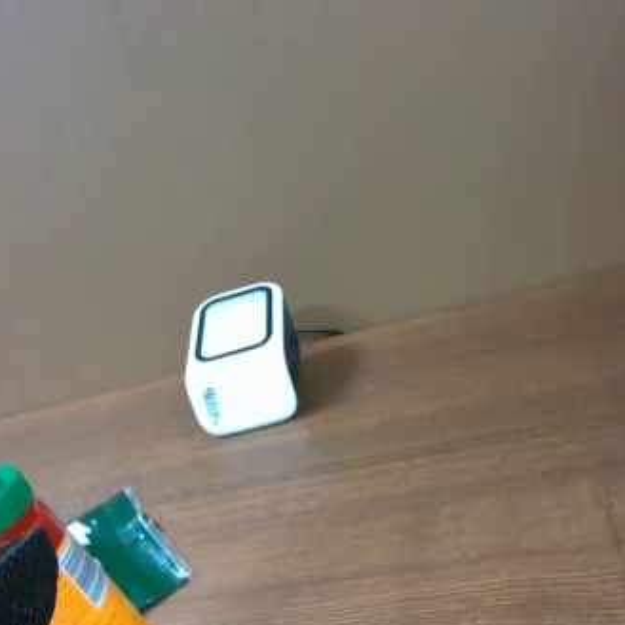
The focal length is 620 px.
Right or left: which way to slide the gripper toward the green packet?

Left.

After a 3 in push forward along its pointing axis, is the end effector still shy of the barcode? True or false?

True.

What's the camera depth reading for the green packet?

About 17.1 in.

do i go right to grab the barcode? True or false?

False.

